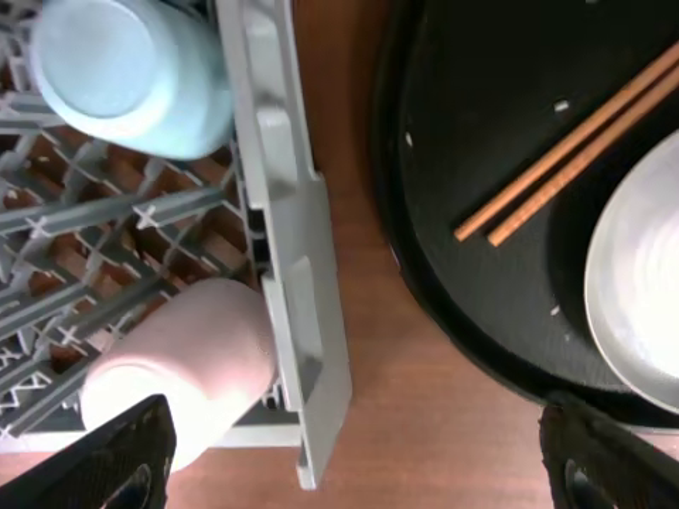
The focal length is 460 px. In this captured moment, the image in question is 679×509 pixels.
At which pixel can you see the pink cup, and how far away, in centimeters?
(183, 371), 18.8 centimeters

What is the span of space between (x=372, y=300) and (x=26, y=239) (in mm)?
234

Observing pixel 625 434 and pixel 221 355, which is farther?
pixel 221 355

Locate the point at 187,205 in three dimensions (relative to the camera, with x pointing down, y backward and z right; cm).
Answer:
(-2.5, -23.8, -7.7)

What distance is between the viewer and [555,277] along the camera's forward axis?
27.9 cm

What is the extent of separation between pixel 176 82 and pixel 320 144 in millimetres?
116

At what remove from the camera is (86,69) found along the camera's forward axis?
0.576ft

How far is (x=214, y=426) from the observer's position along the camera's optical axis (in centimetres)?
19.8

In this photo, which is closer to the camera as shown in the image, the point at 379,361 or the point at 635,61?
the point at 635,61

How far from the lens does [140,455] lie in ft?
0.274

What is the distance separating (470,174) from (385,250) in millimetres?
70

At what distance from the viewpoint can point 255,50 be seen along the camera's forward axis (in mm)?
205

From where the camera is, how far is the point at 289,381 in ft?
0.691

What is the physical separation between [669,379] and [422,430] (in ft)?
0.534

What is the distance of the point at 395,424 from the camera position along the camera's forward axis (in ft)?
1.061

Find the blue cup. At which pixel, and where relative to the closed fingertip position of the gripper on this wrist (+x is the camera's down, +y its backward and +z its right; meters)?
[119, 71], offset (-0.103, -0.081, -0.086)

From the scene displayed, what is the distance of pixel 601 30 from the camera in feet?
0.797

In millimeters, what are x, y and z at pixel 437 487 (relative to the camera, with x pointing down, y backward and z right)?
(170, -331, 72)

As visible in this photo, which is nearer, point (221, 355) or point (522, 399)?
point (221, 355)
